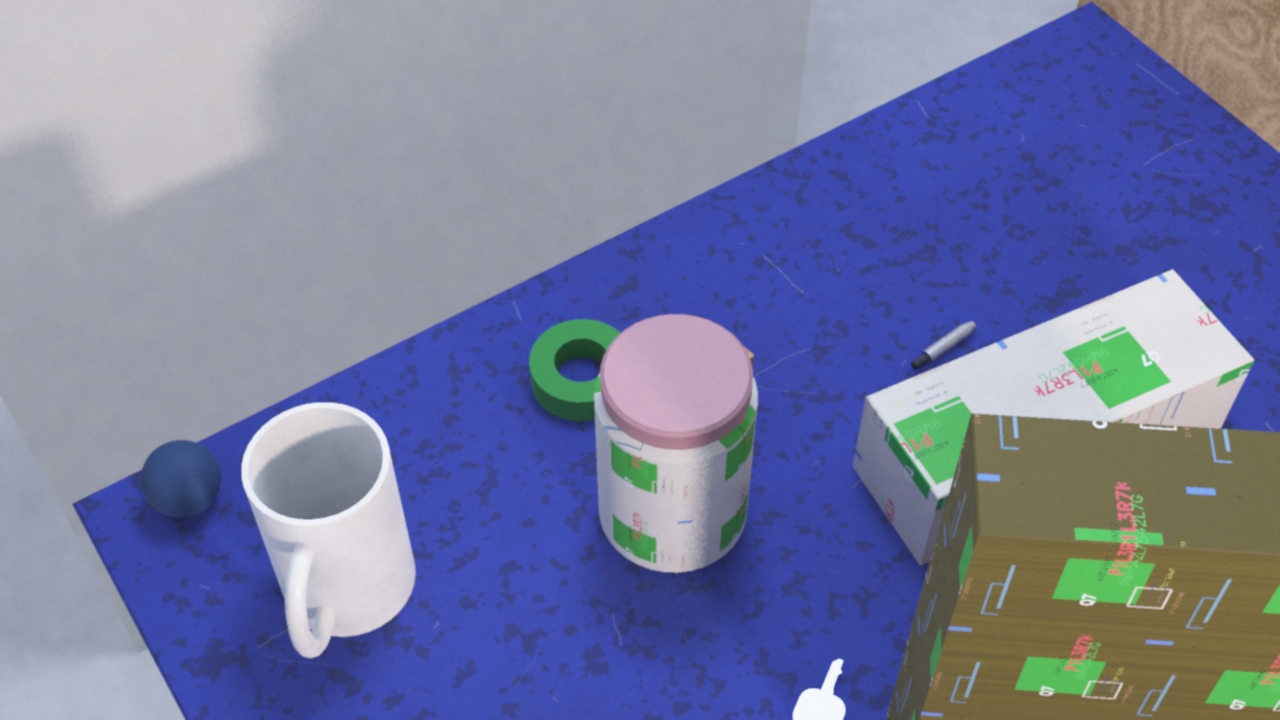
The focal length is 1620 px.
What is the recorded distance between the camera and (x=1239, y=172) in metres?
1.063

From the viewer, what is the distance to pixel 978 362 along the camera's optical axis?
88.3 centimetres

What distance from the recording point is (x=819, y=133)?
2.084 metres

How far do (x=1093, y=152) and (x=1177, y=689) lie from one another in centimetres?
51.8

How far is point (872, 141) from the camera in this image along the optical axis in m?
1.080

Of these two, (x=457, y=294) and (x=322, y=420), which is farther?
(x=457, y=294)

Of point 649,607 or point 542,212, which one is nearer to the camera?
point 649,607

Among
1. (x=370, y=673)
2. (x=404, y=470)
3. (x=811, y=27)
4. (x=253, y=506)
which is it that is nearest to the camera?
(x=253, y=506)

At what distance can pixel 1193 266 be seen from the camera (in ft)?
3.328

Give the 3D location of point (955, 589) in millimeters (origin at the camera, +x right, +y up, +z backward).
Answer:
(117, -85, -603)

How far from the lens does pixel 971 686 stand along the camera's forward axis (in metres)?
0.651

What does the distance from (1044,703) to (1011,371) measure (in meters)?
0.261

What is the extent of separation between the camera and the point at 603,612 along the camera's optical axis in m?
0.869

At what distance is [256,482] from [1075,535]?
422 millimetres

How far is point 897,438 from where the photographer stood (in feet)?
2.798

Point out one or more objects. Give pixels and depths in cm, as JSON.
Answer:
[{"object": "box", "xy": [1049, 374], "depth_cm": 87.8}, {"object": "ball", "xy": [180, 478], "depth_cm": 87.5}]

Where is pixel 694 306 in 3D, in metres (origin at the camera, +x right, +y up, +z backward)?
(0.033, 0.033, -0.996)

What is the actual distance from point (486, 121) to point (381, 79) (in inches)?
5.05
